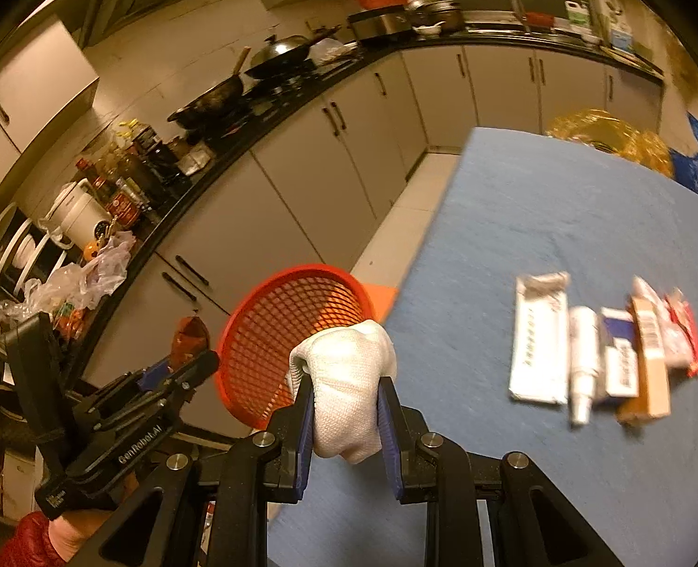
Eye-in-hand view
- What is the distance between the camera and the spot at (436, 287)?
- 11.4 inches
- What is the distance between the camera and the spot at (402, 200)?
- 59.8 inches
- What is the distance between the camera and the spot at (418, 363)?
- 9.8 inches
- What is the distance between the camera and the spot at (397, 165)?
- 56.8 inches
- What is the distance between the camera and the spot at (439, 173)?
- 61.4 inches
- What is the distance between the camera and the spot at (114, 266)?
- 19.6 inches
